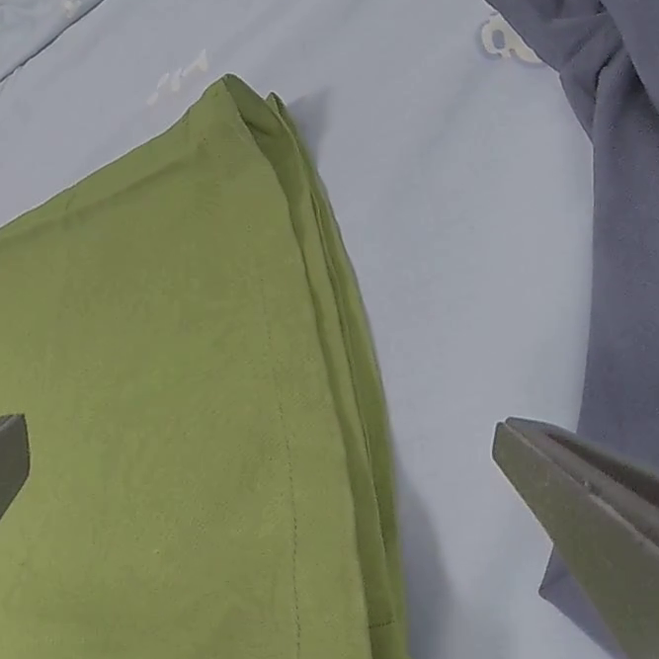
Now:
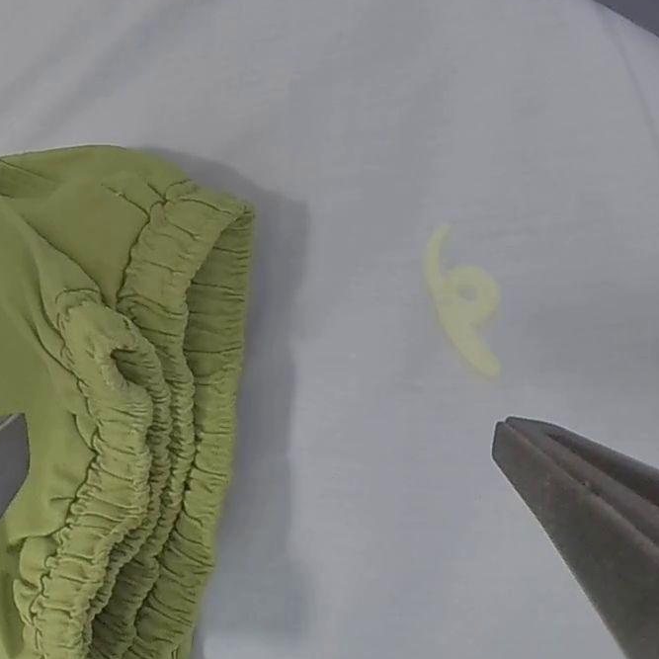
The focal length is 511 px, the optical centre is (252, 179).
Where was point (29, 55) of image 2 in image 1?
out of view
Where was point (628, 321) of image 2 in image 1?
out of view
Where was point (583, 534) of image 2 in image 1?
on the gripper
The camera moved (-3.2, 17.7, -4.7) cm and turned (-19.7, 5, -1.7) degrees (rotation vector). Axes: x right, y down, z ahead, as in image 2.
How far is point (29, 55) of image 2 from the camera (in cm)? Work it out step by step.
Same point in image 1: out of view, so can't triangulate
Estimated depth ≈ 32.5 cm
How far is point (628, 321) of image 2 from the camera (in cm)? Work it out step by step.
Same point in image 1: out of view, so can't triangulate
Estimated depth ≈ 13.6 cm
